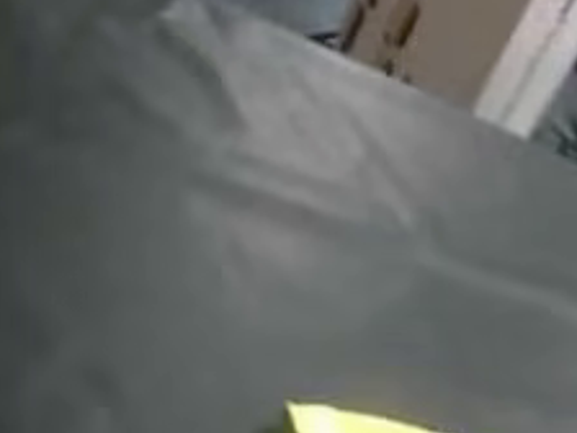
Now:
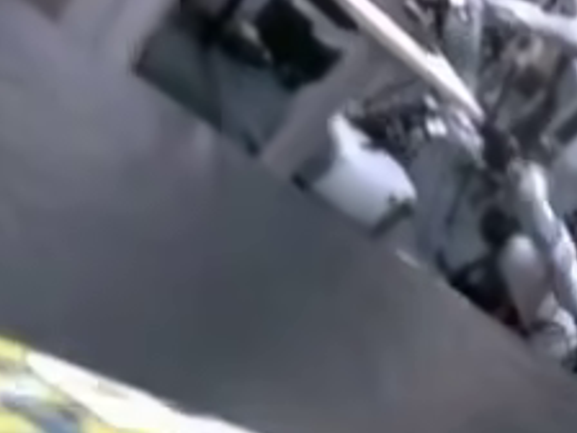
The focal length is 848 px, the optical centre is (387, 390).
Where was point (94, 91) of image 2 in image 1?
out of view
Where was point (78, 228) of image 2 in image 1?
out of view
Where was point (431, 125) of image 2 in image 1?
out of view
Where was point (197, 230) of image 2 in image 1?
out of view
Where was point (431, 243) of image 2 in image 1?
out of view
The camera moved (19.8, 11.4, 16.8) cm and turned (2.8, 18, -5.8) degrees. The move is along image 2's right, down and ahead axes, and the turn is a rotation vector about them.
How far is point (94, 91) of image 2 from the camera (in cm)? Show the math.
Match in image 1: out of view, so can't triangulate
Depth ~ 48.2 cm
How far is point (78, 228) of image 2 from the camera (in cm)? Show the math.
Match in image 1: out of view, so can't triangulate
Depth ~ 38.8 cm
